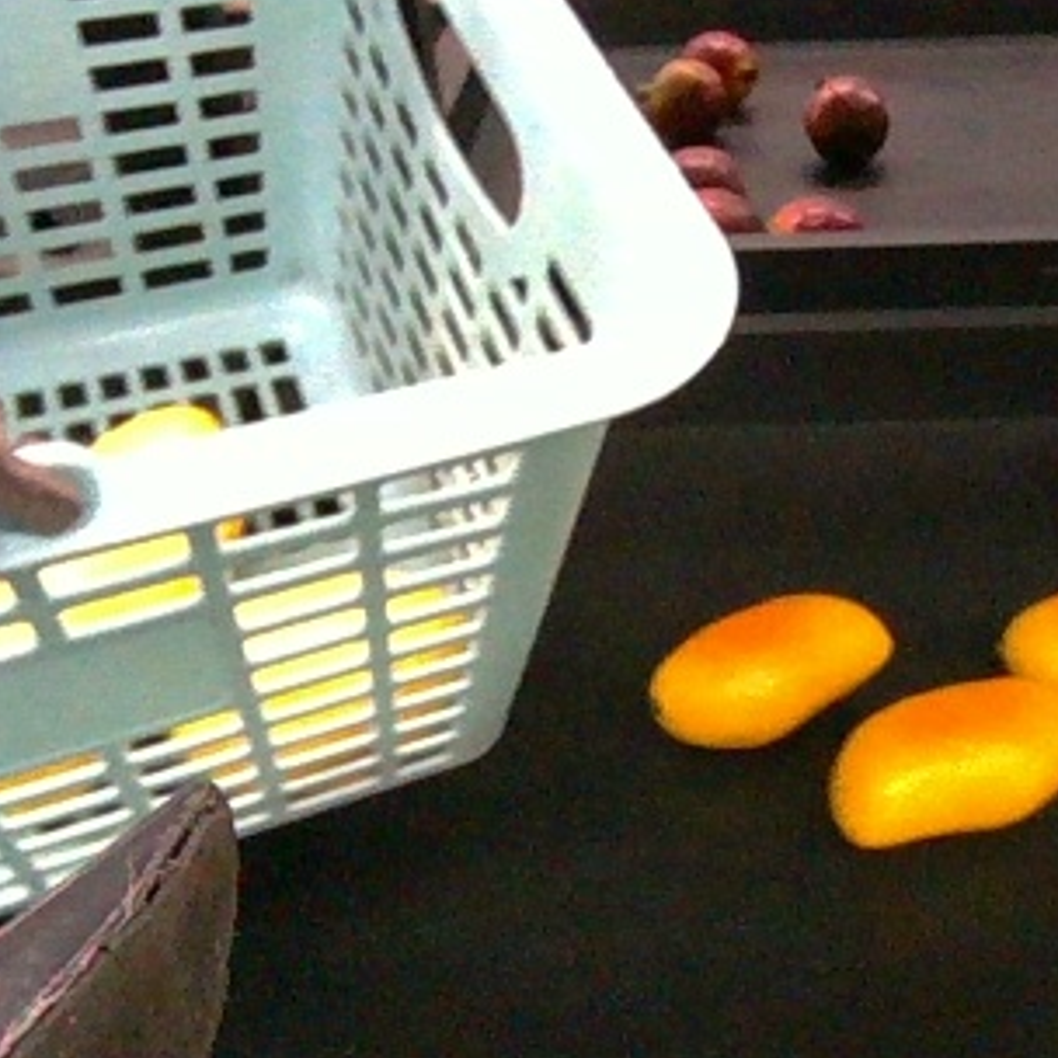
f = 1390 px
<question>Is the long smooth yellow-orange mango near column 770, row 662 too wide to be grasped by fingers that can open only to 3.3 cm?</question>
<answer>Yep.</answer>
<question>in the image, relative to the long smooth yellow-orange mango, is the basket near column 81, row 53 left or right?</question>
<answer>left</answer>
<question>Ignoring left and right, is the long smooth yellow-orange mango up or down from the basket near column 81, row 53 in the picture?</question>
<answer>down</answer>
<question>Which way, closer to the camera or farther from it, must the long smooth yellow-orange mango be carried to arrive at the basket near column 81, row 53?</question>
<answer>closer</answer>
